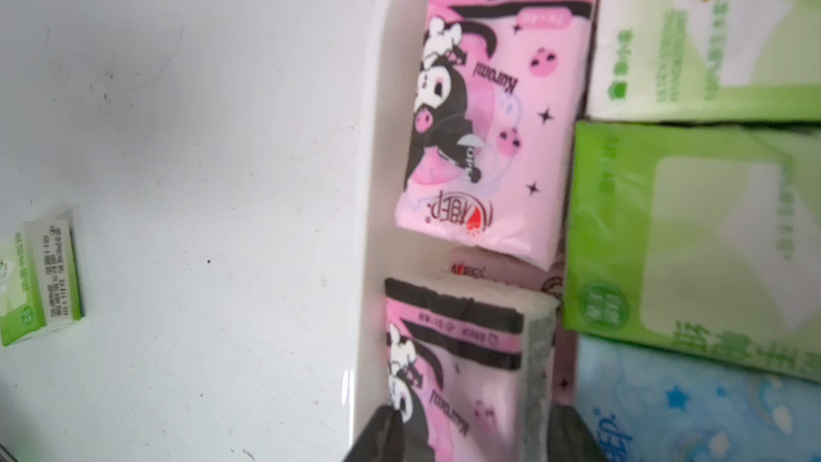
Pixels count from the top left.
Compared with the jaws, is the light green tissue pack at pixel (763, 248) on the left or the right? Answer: right
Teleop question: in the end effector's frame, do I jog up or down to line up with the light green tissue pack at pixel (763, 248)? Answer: up
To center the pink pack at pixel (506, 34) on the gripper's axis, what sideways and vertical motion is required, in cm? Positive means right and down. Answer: +1.1, -7.6
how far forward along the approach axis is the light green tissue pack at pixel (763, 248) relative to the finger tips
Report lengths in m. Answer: 0.010
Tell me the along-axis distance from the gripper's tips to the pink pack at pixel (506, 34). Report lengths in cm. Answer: 5.4
